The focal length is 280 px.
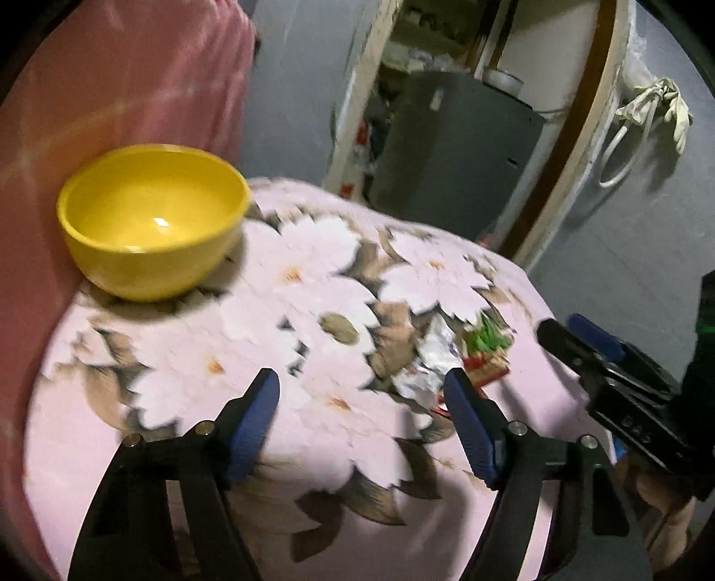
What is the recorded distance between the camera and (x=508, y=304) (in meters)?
0.229

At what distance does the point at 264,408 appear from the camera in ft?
0.319

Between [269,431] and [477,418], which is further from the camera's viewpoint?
[269,431]

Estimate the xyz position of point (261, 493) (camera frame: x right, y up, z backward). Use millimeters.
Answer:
(-41, -81, -90)

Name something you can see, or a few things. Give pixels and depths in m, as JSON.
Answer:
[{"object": "yellow bowl", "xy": [152, 218], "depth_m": 0.176}, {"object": "pink flowered tablecloth", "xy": [313, 285], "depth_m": 0.194}, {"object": "wrappers", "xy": [451, 357], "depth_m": 0.166}]

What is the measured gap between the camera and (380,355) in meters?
0.178

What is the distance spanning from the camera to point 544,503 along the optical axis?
0.108m

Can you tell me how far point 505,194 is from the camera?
1052mm

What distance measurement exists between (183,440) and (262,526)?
0.172 feet

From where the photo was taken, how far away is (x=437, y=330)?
0.581 feet

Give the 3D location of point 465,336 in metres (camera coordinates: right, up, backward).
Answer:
(0.075, -0.024, -0.183)

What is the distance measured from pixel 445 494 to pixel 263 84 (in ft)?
2.163

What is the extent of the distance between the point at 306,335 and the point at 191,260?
0.276 feet

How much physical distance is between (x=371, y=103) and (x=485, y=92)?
706 millimetres

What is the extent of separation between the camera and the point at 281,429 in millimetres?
121

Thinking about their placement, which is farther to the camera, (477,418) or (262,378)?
(262,378)

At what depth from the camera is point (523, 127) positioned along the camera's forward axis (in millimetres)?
828

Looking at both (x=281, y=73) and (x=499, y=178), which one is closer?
(x=281, y=73)
